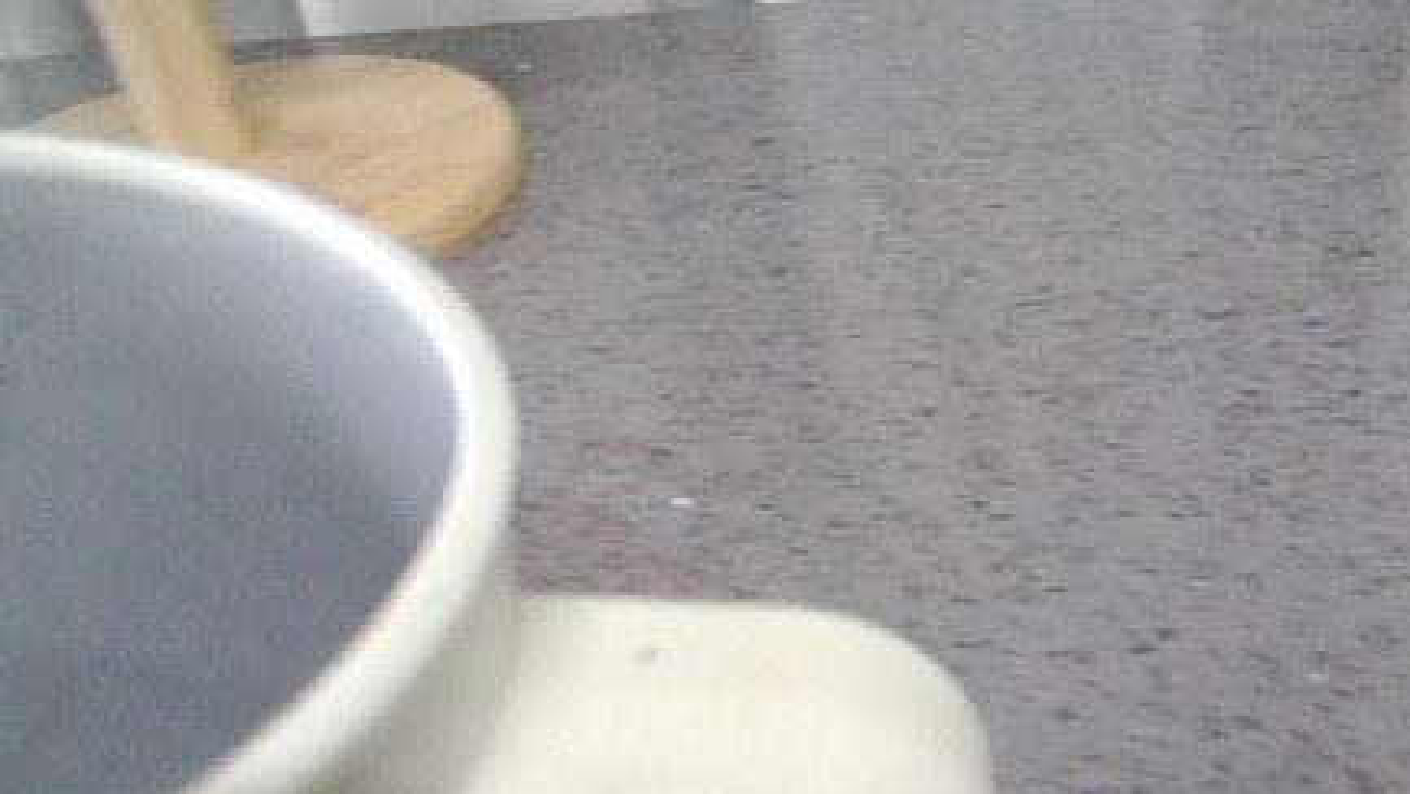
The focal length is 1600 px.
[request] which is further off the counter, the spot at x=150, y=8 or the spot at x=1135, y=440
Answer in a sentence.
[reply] The spot at x=150, y=8 is higher.
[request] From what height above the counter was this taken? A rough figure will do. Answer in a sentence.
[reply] The camera is at 14 cm.
